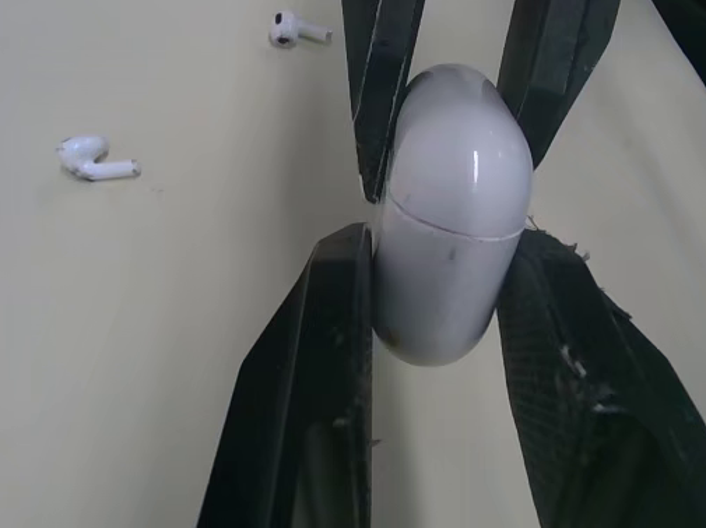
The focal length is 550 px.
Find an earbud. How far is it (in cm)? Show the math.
Position in the image: (287, 25)
Opposite edges: (270, 28), (326, 28)
Apparent span = 326 - 270 = 56 px
Real span ≈ 2.6 cm
Distance from the camera = focal length · real span / apparent span = 550 · 2.6 / 56 = 25.5 cm
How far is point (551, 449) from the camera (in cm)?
6.7
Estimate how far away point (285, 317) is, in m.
0.068
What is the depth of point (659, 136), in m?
0.243
